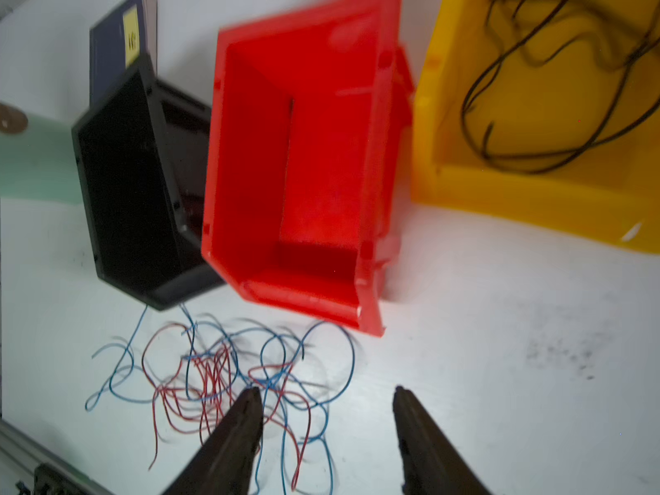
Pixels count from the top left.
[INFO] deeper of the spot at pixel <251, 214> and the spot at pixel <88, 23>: the spot at pixel <88, 23>
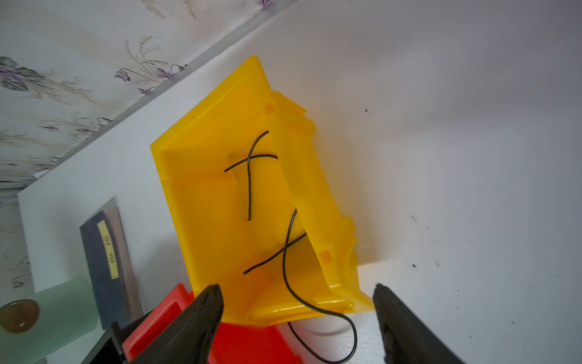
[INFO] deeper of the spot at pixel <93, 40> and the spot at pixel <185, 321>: the spot at pixel <93, 40>
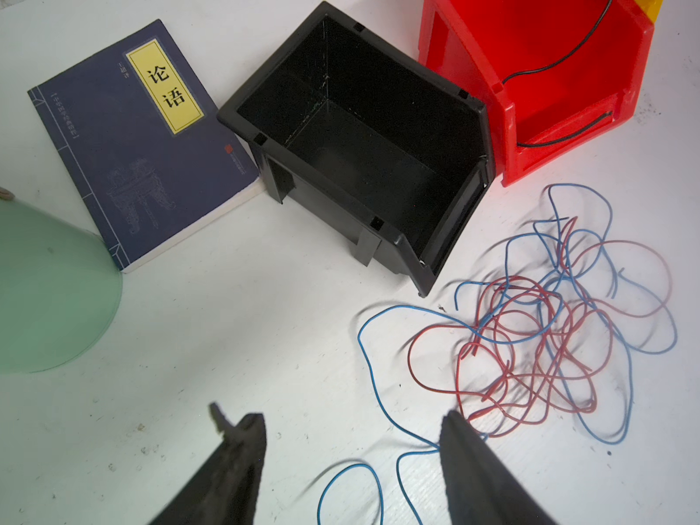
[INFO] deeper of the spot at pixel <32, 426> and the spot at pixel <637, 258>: the spot at pixel <637, 258>
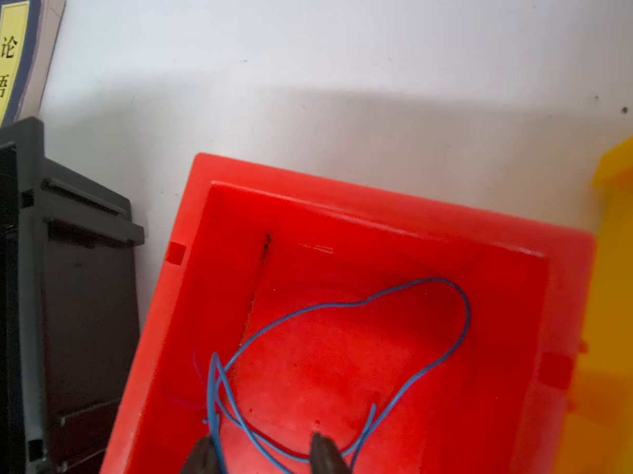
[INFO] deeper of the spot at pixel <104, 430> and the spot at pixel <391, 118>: the spot at pixel <391, 118>
